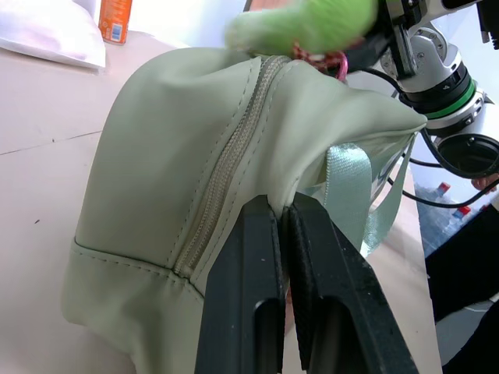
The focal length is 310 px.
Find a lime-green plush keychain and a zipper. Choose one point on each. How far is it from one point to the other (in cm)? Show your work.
Lime-green plush keychain: pixel (266, 37), depth ≈ 13.4 cm
Zipper: pixel (208, 213), depth ≈ 11.5 cm
Difference across the image ≈ 8.0 cm
Depth difference = 13.4 - 11.5 = 1.9 cm
Total distance = √(difference across the image² + depth difference²) = √(8.0² + 1.9²) = 8.2 cm
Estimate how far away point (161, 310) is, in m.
0.12
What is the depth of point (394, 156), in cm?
15.2
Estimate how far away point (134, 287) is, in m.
0.12
